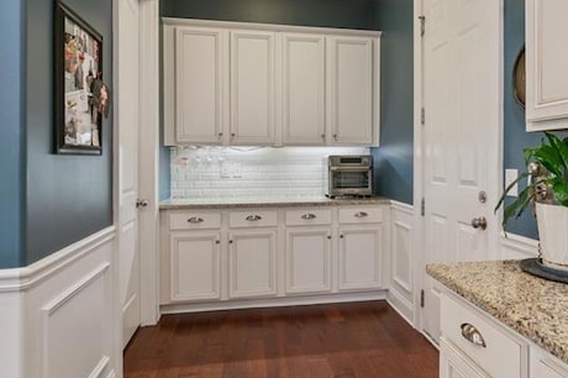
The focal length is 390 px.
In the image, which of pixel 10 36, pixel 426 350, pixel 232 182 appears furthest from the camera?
pixel 232 182

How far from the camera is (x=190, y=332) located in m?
2.92

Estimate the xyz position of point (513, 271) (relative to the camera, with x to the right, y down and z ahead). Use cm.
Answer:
(76, 27, 123)

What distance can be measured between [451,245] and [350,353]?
0.94 m

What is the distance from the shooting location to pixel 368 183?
3441 millimetres

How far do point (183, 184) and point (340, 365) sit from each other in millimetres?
2102

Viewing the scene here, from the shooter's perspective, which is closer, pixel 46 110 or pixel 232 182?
pixel 46 110

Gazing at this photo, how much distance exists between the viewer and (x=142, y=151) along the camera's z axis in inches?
116

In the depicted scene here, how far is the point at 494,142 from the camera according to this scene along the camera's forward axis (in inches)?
70.7

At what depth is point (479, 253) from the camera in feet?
6.51

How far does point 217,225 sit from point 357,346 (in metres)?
1.38

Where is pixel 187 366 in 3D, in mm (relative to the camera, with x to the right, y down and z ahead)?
(-561, 1047, 2454)

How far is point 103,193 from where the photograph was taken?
80.1 inches

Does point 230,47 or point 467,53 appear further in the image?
point 230,47

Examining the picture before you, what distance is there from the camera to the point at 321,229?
3.28 metres

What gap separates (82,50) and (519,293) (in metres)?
1.89

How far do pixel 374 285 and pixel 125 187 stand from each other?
2.11 metres

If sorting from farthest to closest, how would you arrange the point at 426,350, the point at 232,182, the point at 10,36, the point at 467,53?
the point at 232,182, the point at 426,350, the point at 467,53, the point at 10,36

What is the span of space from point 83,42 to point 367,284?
2669mm

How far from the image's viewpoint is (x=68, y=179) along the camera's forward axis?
168 cm

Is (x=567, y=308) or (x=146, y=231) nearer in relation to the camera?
(x=567, y=308)

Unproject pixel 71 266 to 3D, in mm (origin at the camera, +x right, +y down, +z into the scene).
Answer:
(-841, 303, 1684)

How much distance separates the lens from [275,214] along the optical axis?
322cm
